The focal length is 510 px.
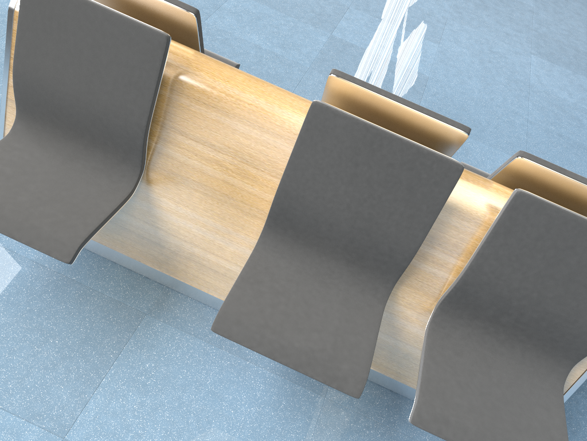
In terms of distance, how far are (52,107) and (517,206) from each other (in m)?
1.53

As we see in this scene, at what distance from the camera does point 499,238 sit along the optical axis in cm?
154

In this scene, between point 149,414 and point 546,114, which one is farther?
point 546,114

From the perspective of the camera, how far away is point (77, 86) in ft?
5.42

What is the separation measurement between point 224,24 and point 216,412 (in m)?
2.47

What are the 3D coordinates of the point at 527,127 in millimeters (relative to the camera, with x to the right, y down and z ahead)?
(1570, -622, 3416)

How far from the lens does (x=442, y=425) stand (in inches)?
59.0

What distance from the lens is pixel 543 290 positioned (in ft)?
5.17

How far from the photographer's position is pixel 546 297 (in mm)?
1583

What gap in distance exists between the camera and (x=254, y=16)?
345 centimetres

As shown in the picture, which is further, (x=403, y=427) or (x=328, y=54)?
(x=328, y=54)

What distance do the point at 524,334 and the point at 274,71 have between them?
6.91 feet

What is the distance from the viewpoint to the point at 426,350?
166 cm

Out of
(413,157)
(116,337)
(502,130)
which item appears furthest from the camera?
(502,130)

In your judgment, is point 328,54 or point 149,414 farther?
point 328,54

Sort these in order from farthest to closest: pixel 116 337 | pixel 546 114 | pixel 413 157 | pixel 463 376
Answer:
pixel 546 114
pixel 116 337
pixel 463 376
pixel 413 157

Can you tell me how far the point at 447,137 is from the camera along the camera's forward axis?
167 cm

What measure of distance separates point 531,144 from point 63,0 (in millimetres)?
2851

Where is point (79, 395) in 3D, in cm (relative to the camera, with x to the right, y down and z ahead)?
(-71, 58, 168)

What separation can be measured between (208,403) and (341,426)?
49cm

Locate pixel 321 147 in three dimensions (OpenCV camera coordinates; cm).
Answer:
(8, -22, 155)

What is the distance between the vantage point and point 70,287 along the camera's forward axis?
1.91 metres

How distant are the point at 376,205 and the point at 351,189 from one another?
94 millimetres
